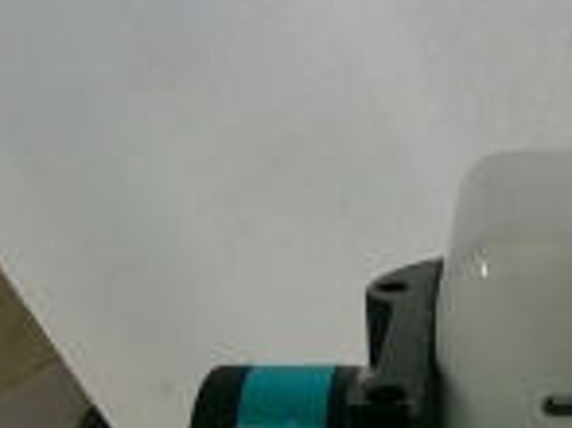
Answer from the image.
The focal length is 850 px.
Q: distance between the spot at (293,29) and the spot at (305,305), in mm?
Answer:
75 millimetres
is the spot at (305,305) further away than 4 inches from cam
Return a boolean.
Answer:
true
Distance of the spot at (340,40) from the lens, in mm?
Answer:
234 millimetres
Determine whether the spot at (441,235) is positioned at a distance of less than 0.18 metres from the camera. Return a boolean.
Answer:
false
